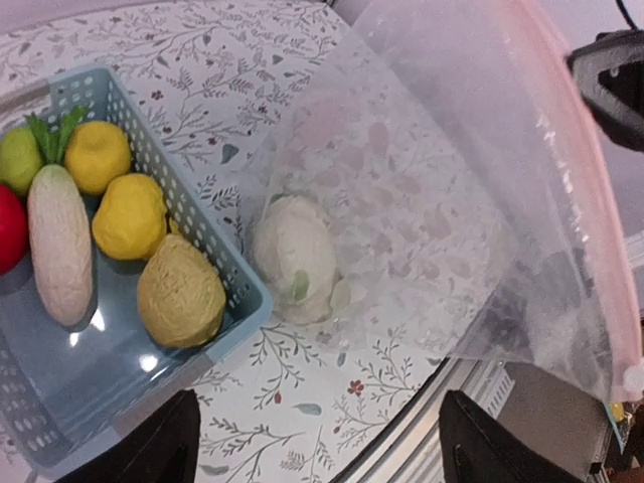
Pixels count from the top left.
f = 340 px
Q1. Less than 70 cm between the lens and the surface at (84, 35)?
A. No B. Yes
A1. B

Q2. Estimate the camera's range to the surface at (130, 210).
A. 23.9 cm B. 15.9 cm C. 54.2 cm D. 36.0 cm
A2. A

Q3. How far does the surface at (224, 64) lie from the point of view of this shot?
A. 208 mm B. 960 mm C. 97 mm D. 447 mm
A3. D

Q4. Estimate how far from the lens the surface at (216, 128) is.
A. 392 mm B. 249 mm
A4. A

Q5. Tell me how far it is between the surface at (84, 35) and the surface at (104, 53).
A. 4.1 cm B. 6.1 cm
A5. B

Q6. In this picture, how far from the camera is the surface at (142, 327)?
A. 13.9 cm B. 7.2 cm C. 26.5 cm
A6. C

